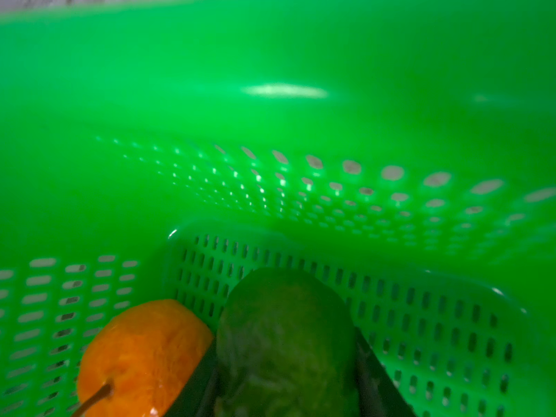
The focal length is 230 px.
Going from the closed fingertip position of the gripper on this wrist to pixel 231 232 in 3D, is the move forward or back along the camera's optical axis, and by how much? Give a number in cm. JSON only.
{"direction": "forward", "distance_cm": 4.1}

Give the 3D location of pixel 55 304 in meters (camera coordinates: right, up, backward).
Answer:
(-0.101, -0.041, -0.111)

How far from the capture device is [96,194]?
4.01 inches

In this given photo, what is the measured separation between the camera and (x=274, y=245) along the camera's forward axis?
5.00 inches

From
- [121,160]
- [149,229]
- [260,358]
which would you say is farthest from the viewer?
[149,229]

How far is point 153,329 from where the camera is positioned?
0.345ft

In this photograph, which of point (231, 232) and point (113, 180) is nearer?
point (113, 180)

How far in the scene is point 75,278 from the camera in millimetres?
115

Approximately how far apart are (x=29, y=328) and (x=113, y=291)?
0.103 feet

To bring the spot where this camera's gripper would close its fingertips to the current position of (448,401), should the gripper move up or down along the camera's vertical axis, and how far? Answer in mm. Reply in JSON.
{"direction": "down", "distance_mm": 28}

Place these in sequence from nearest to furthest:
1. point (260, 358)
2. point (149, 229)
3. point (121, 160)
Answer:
point (260, 358)
point (121, 160)
point (149, 229)

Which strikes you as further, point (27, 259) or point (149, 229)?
point (149, 229)

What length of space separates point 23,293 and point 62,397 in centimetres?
5.7

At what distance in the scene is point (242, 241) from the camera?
0.133 m

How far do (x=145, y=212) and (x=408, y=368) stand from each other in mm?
145

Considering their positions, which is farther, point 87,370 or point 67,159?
point 87,370

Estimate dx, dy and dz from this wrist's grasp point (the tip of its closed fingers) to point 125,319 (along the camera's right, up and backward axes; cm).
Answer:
(-7.3, 0.2, -1.6)

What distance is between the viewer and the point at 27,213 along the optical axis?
0.089 meters

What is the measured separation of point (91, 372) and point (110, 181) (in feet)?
0.250

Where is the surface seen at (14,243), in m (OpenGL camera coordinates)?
(-0.097, -0.012, -0.091)

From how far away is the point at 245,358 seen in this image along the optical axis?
0.221ft

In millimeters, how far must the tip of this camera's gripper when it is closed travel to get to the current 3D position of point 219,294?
55

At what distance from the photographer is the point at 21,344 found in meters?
0.104

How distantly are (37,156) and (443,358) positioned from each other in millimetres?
169

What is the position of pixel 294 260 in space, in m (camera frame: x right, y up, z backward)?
(0.009, -0.026, -0.122)

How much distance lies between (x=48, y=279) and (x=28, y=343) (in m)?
0.026

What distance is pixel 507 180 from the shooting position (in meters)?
0.043
